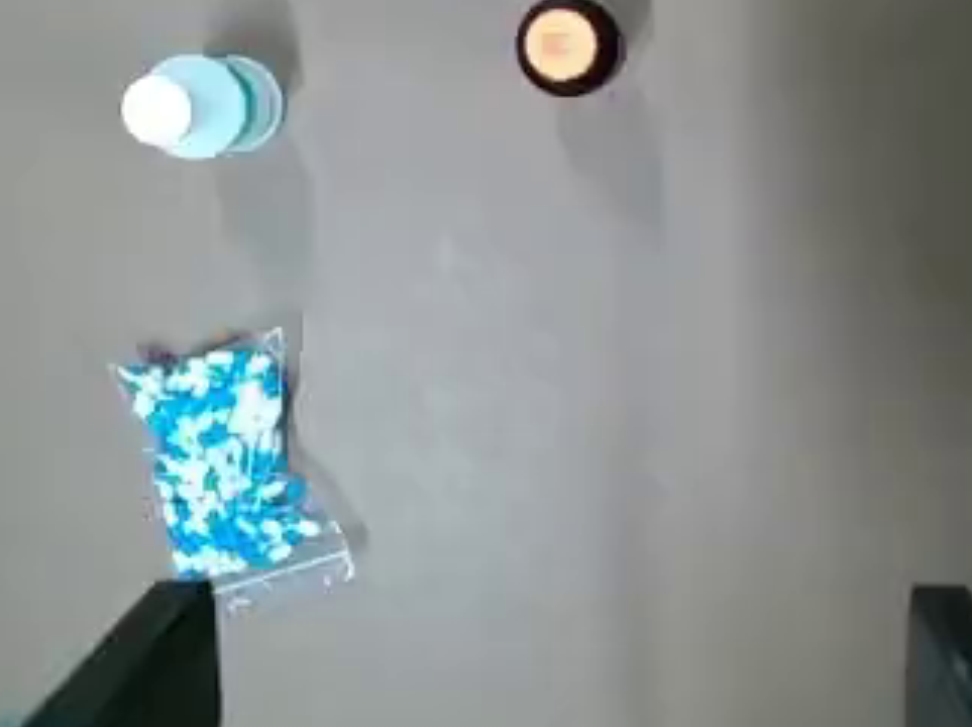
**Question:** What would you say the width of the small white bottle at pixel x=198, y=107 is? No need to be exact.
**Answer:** In reality, the small white bottle at pixel x=198, y=107 is 4cm wide.

